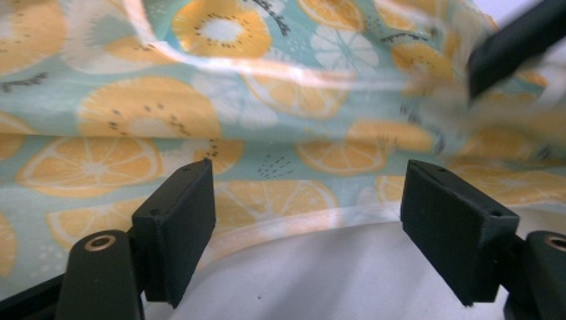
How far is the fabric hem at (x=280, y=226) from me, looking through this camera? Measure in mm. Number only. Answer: 102
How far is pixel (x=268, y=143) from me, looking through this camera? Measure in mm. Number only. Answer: 128
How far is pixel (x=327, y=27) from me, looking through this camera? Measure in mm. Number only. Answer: 180
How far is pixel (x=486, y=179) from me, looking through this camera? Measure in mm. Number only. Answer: 144
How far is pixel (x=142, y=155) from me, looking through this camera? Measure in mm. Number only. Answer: 109
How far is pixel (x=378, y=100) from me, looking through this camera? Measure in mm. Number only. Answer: 155
